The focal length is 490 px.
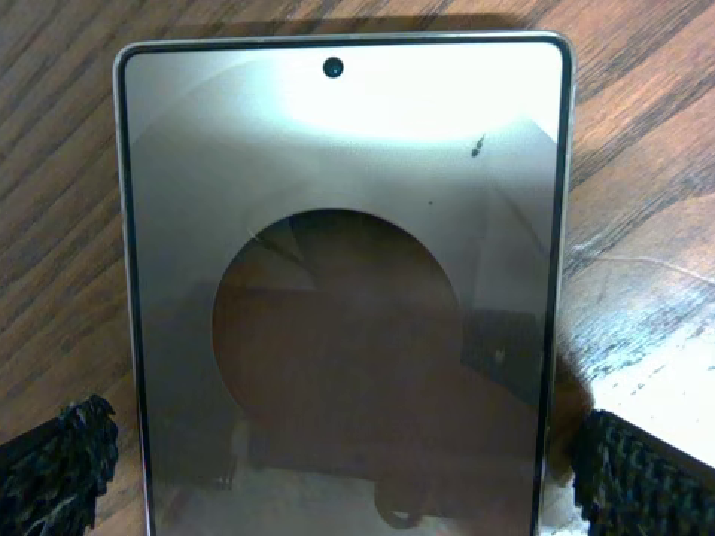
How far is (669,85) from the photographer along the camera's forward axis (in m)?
0.085

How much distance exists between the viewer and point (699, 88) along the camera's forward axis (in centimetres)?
8.4

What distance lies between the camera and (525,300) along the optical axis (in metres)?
0.086

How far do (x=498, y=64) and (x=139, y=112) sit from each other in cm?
6.1

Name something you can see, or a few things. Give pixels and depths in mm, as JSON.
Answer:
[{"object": "phone", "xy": [341, 484], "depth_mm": 94}]

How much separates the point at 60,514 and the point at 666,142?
124 millimetres

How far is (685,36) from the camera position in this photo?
0.273ft

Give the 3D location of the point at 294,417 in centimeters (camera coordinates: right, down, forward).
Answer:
(-1.2, 2.9, 9.3)

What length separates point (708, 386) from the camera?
0.304 ft

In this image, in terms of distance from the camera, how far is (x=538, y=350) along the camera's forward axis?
0.088 meters

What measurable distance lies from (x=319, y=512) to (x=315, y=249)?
0.052 metres

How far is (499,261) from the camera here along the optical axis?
8.5cm

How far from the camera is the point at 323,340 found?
0.090m

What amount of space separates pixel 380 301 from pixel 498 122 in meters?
0.036

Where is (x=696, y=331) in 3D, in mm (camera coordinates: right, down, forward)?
(63, 12, 91)
